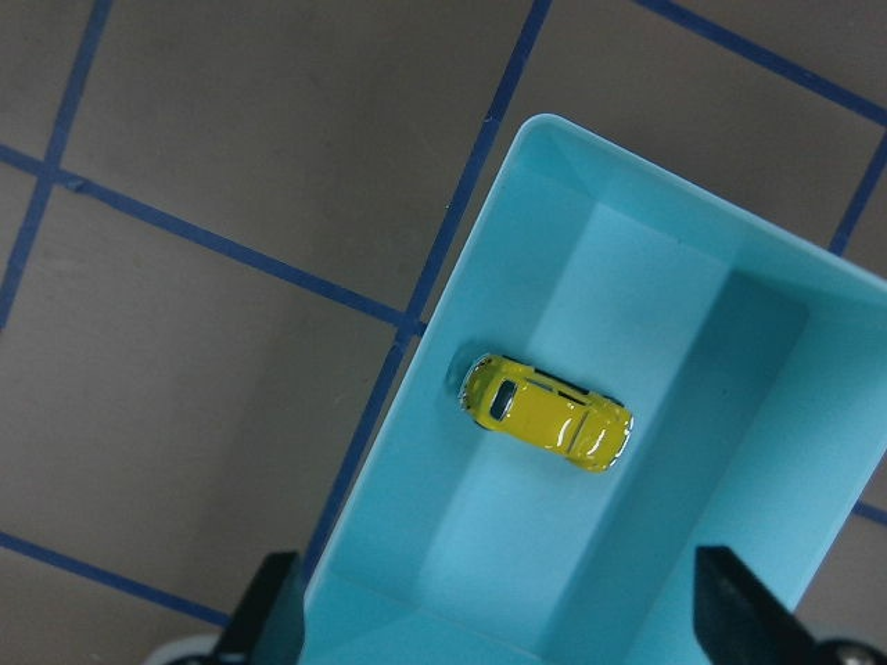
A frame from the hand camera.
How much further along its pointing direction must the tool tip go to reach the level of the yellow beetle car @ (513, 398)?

0.225 m

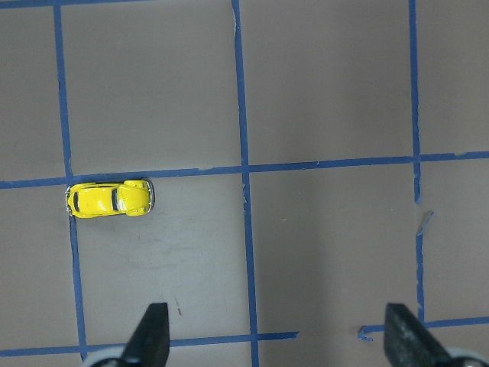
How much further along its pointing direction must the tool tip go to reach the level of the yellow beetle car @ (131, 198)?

0.302 m

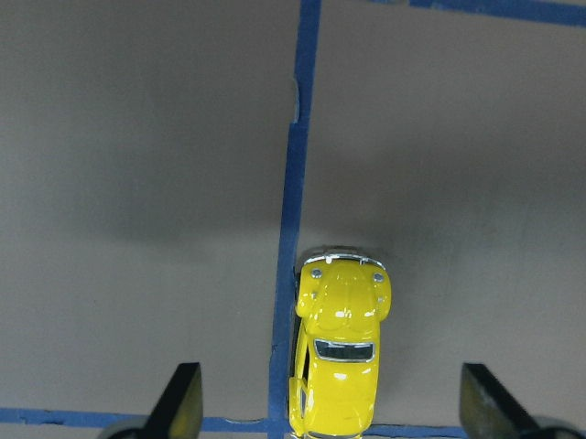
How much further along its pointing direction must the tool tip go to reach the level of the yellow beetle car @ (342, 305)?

0.050 m

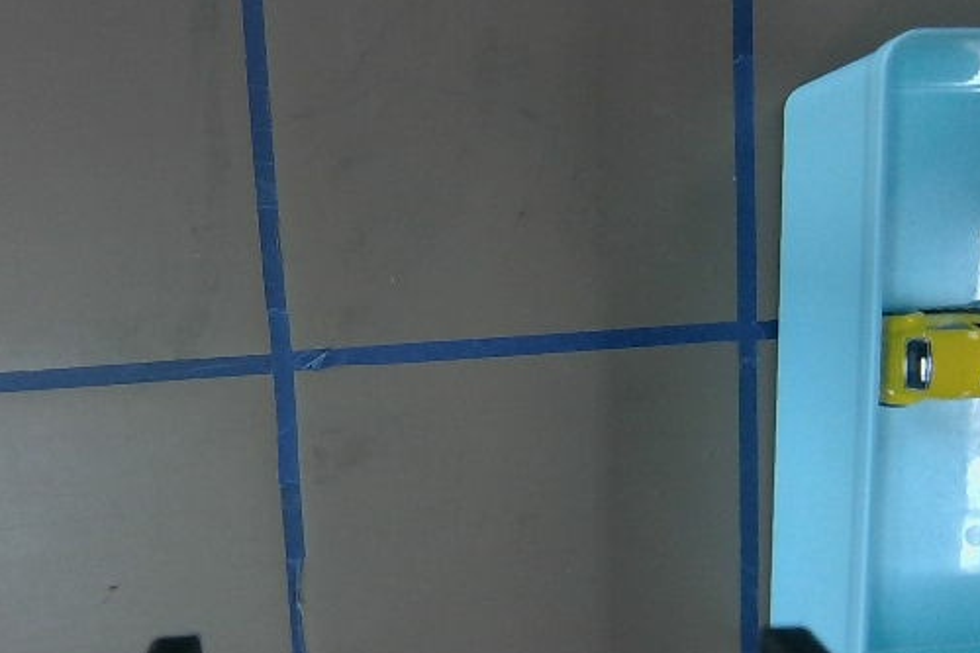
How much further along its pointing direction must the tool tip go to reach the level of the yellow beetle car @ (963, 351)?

0.281 m

